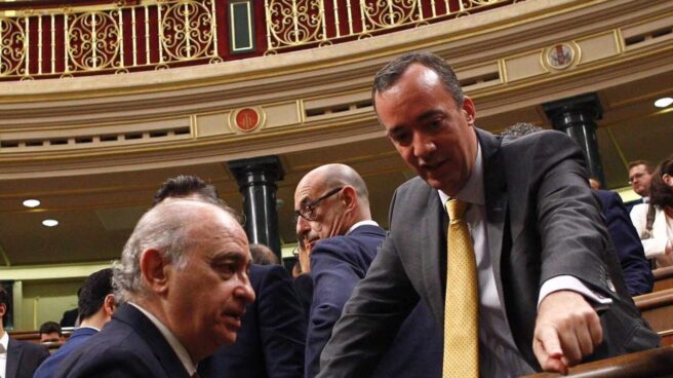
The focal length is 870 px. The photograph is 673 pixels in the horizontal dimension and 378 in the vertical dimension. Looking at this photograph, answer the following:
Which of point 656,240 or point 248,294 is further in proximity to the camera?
point 656,240

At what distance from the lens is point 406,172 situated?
27.3ft

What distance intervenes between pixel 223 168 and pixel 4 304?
3.64 m

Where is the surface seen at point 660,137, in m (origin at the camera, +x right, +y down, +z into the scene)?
(2.96, -0.47, 7.99)

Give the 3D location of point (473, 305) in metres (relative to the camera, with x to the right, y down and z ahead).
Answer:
(0.24, 0.21, 1.54)

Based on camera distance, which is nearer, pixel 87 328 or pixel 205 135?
pixel 87 328

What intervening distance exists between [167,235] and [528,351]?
74 centimetres

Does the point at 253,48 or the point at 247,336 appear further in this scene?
the point at 253,48

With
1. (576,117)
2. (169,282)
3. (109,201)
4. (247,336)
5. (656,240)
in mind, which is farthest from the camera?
(109,201)

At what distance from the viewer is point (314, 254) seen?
7.68 ft

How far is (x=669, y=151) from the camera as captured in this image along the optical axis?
27.0 ft

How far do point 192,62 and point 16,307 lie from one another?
3964 mm

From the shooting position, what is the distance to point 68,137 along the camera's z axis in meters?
7.70

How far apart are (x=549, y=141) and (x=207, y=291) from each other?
0.72 m

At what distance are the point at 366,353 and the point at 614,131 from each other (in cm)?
660

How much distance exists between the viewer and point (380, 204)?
9.08m

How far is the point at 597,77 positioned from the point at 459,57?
112cm

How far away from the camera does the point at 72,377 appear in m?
1.43

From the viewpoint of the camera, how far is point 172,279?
174 centimetres

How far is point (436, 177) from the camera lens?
159 centimetres

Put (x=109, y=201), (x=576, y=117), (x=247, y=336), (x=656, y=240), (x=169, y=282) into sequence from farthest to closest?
(x=109, y=201) → (x=576, y=117) → (x=656, y=240) → (x=247, y=336) → (x=169, y=282)

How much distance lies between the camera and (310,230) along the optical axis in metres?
2.80

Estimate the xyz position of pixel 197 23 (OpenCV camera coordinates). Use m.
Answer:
(-1.28, -1.52, 8.02)
